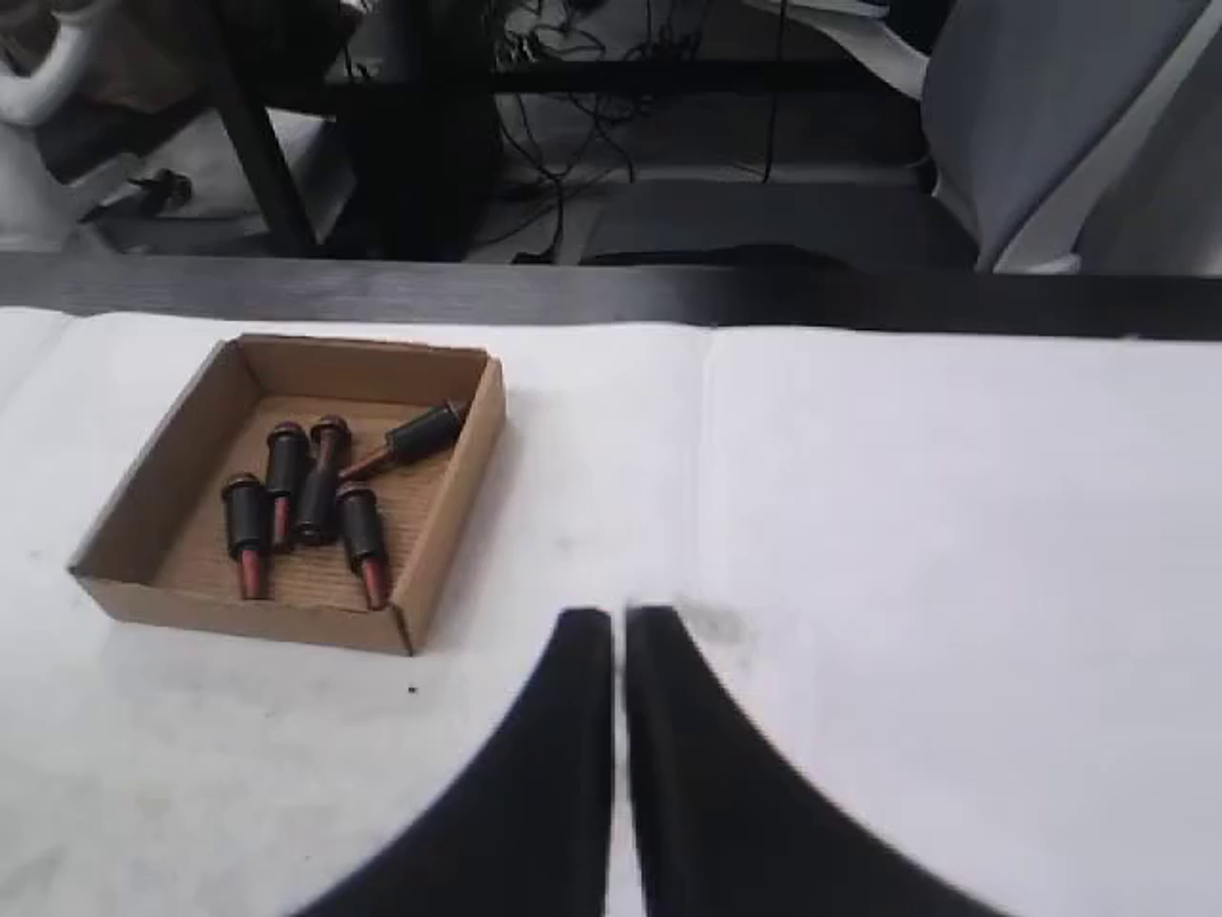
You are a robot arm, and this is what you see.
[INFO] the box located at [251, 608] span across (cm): 16.1
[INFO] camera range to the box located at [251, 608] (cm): 39.7
